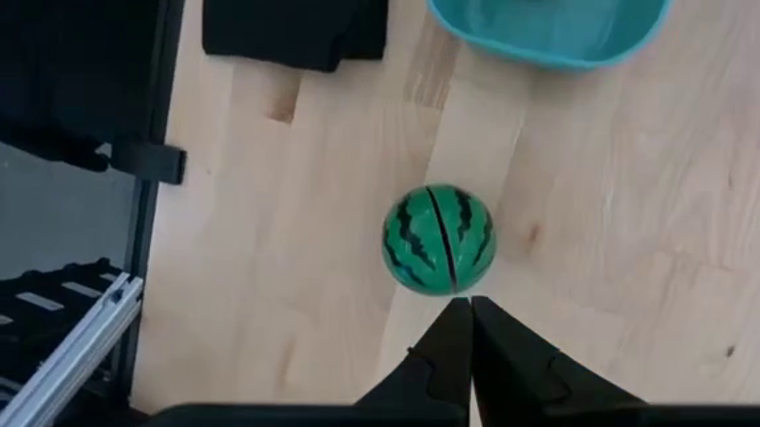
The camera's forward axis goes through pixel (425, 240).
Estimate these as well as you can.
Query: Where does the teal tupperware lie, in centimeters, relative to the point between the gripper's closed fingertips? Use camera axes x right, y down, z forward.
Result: (6.2, -13.2, 12.4)
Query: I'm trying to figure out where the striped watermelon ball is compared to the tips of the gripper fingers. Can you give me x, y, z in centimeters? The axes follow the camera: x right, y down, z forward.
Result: (-0.5, -2.6, 10.2)
